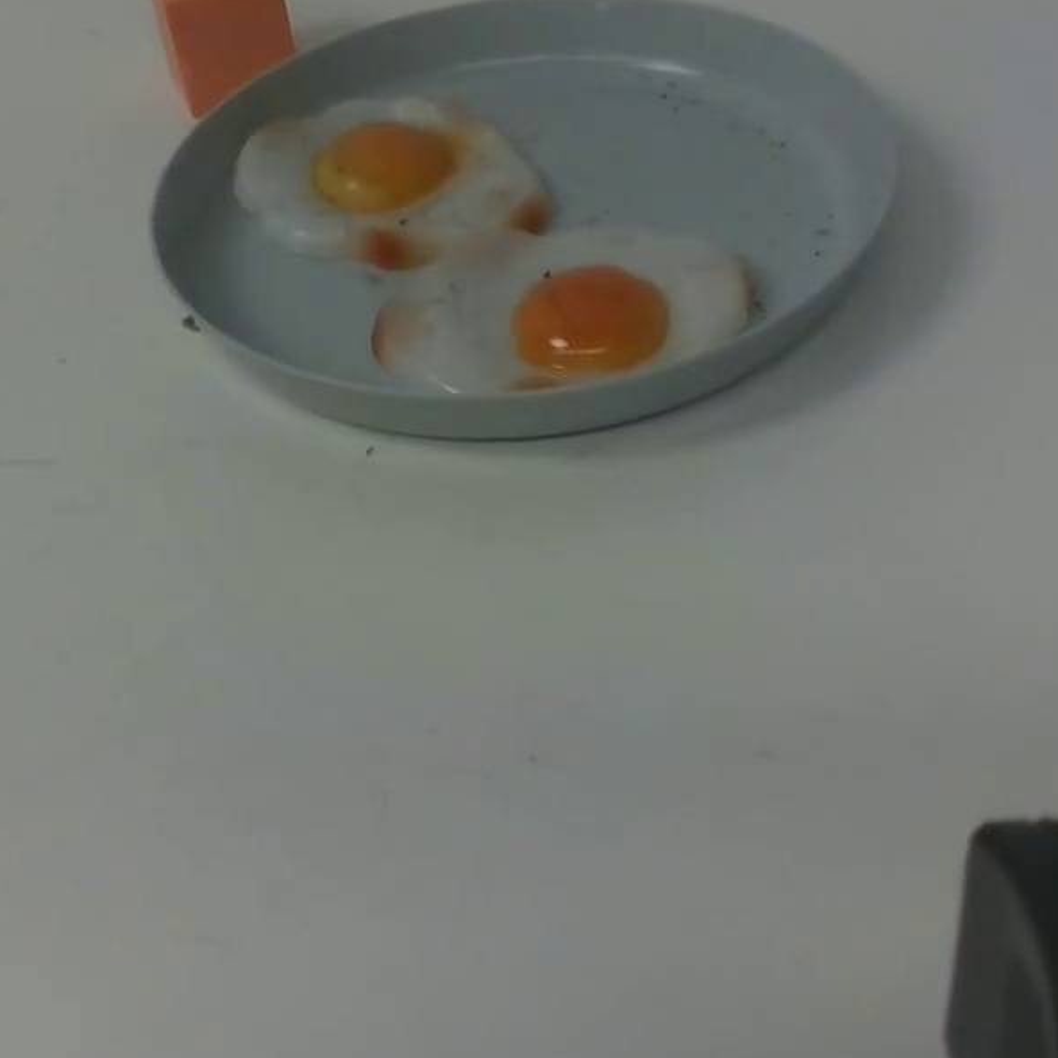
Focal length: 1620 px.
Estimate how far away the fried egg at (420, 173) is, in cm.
43.7
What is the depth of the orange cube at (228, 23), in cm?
47.2
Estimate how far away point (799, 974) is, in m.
0.264
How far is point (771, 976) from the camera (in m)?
0.264
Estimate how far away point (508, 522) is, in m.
0.348
